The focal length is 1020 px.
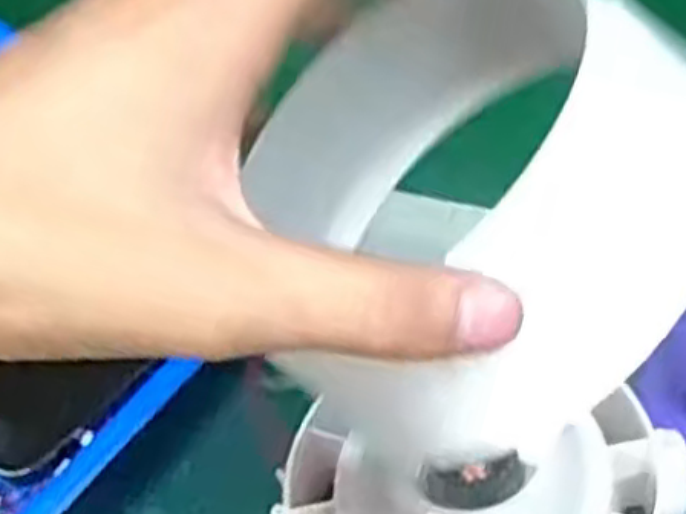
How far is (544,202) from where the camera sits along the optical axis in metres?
0.216

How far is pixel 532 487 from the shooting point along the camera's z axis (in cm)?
32.9

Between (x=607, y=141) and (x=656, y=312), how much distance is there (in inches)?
1.53

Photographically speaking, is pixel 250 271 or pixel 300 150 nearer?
pixel 250 271

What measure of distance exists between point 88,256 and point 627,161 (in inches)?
4.38

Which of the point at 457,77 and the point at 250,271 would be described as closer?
the point at 250,271

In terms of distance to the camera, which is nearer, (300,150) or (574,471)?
(300,150)

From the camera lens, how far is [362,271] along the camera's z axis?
18.8 centimetres

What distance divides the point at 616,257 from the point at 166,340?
0.096 m

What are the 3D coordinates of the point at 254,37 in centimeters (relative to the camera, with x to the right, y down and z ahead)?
(-1.6, -4.2, 20.5)

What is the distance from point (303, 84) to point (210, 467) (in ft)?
0.595

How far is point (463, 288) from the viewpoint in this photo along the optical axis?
19.2 centimetres

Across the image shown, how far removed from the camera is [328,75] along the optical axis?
289 millimetres

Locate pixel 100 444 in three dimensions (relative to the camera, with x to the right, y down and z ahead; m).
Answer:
(-0.091, 0.072, 0.404)

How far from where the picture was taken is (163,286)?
0.187 m

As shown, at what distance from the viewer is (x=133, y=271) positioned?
187 millimetres

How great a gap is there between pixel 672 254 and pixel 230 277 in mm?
96

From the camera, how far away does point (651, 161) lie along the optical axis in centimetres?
21.8

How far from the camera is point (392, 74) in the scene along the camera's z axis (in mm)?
294

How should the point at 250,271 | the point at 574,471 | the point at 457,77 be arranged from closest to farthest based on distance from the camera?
the point at 250,271 < the point at 457,77 < the point at 574,471

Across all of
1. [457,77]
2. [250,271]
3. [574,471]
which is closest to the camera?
[250,271]

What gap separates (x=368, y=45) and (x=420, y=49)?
0.048 ft

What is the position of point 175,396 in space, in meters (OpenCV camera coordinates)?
(-0.065, 0.056, 0.415)
